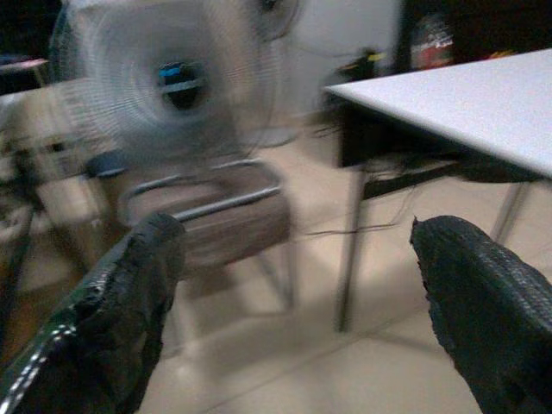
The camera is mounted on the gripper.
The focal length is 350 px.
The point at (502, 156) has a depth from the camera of 38.7 centimetres.
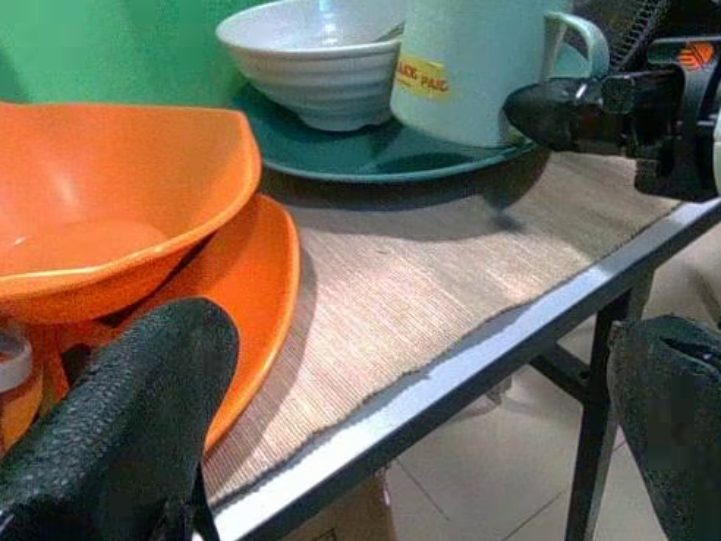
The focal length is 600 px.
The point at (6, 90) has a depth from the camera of 37.4 centimetres.
